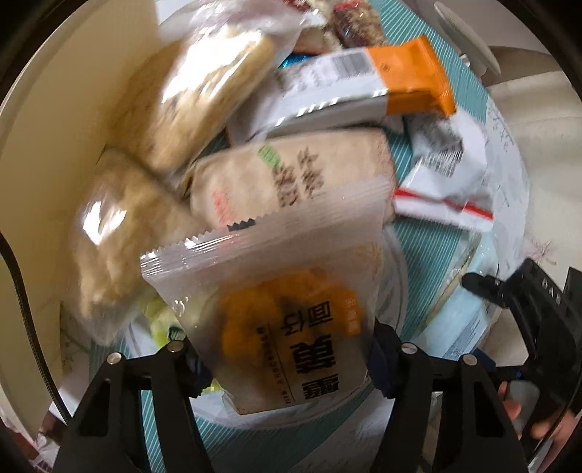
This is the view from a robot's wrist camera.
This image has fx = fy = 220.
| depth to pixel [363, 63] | 7 centimeters |
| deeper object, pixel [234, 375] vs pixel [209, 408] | Pixel [209, 408] |
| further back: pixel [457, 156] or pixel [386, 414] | Pixel [386, 414] |
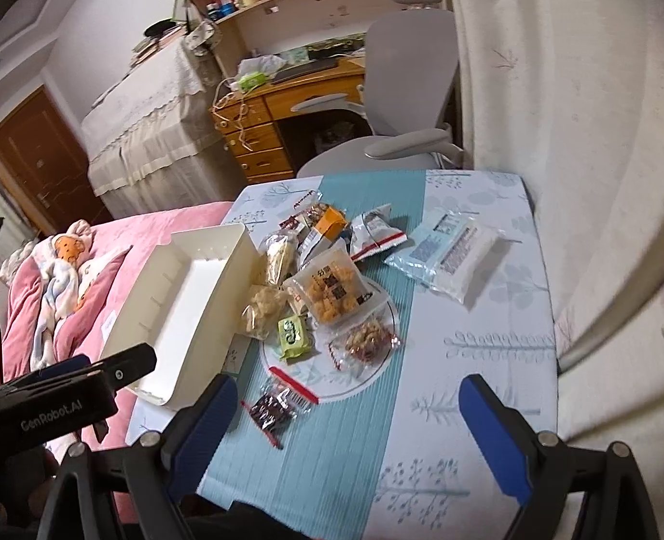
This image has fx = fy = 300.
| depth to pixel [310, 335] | 41 centimeters |
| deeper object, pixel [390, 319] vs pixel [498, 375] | Pixel [390, 319] |
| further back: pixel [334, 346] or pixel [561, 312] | Pixel [334, 346] |
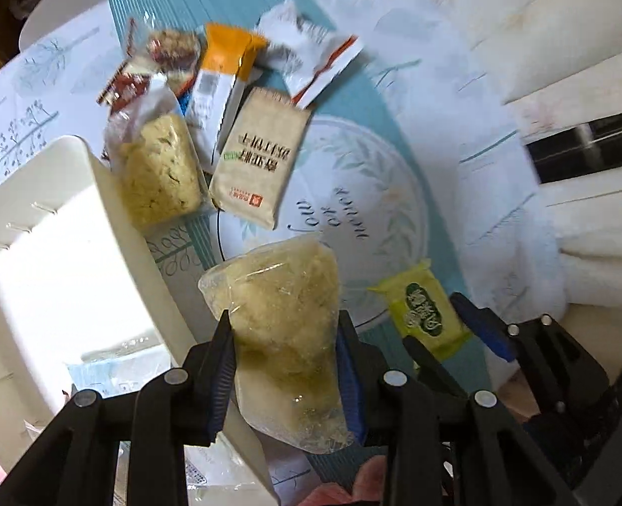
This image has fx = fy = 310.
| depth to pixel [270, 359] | 10 centimeters |
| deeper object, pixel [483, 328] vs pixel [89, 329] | Pixel [89, 329] |
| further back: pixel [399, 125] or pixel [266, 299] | Pixel [399, 125] |
